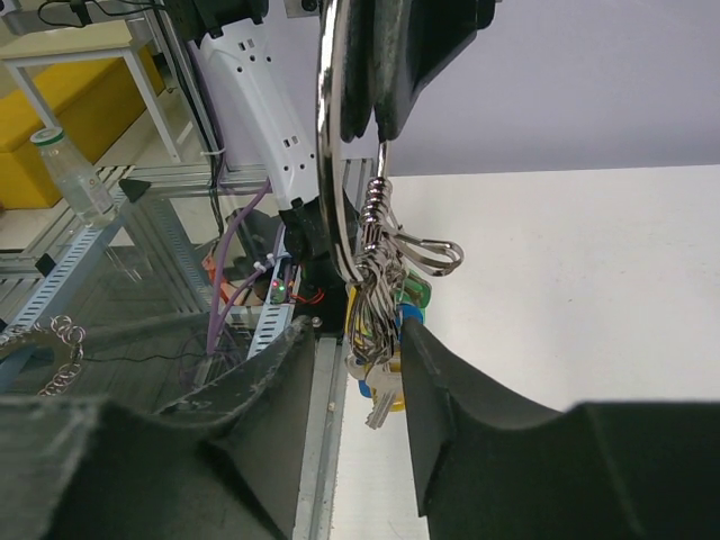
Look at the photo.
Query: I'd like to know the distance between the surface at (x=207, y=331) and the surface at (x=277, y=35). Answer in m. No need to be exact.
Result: I'd say 0.47 meters.
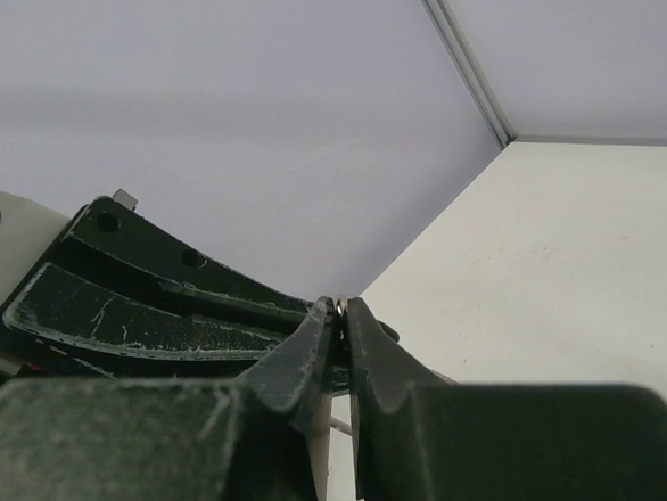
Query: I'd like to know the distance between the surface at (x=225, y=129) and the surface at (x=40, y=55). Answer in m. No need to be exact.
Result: I'd say 0.26 meters.
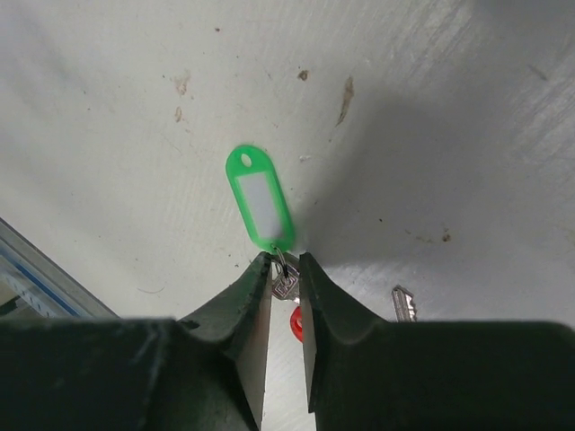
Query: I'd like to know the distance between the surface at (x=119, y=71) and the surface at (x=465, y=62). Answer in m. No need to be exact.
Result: I'd say 0.13 meters.
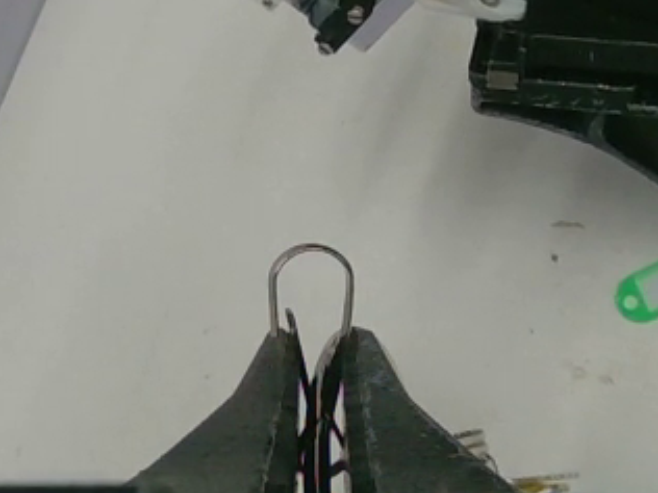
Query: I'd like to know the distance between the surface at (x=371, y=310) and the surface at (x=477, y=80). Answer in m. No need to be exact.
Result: I'd say 0.19 meters.
